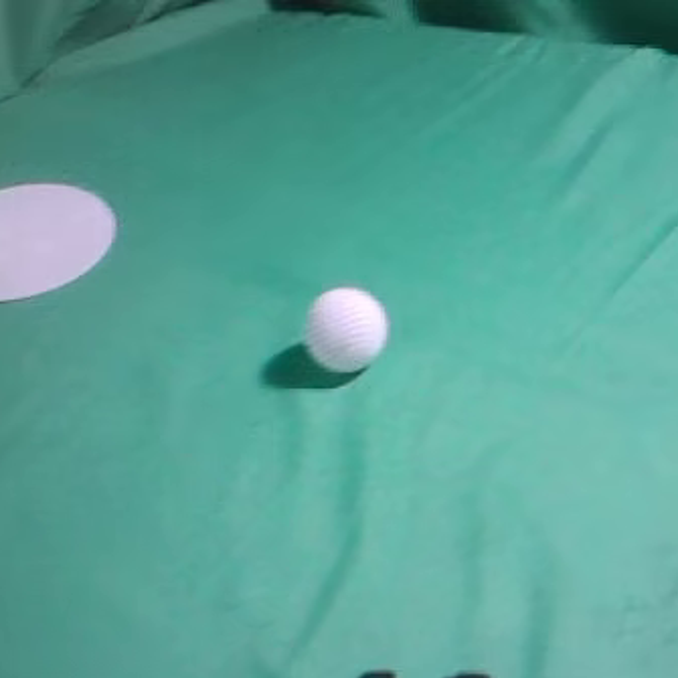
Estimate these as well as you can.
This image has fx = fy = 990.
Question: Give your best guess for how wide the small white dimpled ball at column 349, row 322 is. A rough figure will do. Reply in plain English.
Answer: A gripper closing on the small white dimpled ball at column 349, row 322 needs an opening of about 4 cm.

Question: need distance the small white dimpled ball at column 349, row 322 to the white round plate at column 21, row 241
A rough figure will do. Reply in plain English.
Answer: Straight-line distance, the small white dimpled ball at column 349, row 322 to the white round plate at column 21, row 241: 28 cm.

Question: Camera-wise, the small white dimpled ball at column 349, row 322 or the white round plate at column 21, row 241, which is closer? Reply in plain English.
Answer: Of the white round plate at column 21, row 241 and the small white dimpled ball at column 349, row 322, the one nearer the lens is the small white dimpled ball.

